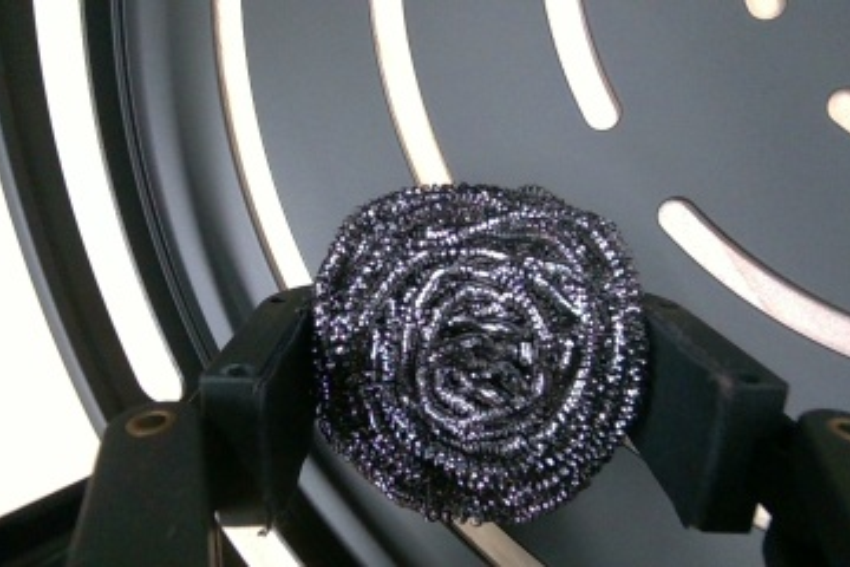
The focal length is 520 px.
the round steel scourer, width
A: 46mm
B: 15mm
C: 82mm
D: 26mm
A
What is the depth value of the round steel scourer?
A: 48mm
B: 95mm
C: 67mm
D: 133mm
C
